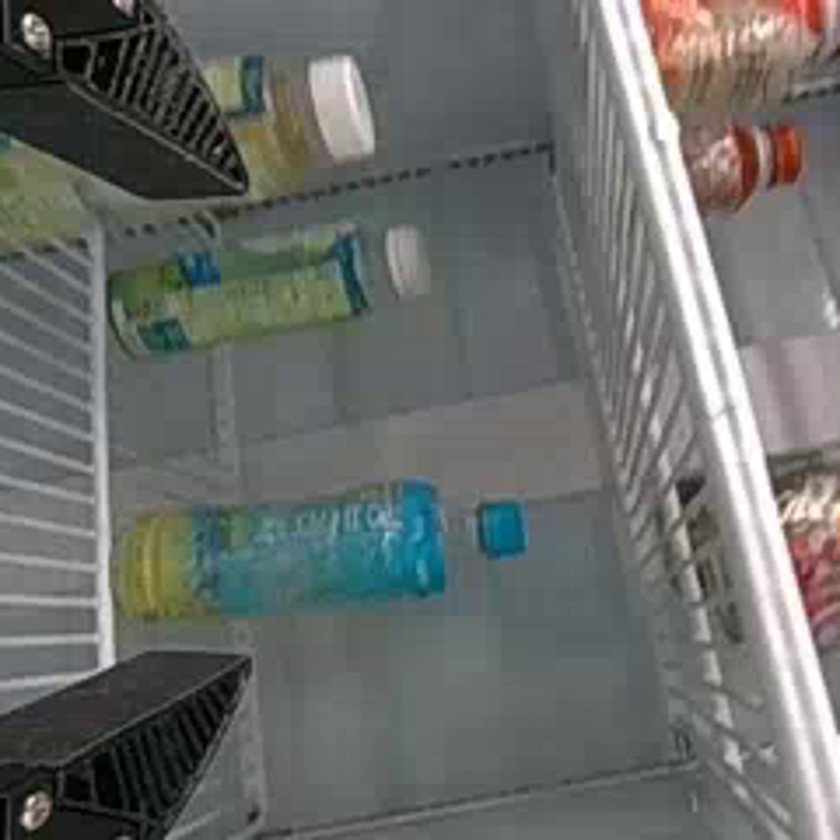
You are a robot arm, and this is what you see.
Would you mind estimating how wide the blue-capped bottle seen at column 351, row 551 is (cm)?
About 5.3 centimeters.
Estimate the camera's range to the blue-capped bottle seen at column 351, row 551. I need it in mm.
About 380 millimeters.
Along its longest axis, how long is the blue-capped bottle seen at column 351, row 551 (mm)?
About 202 millimeters.
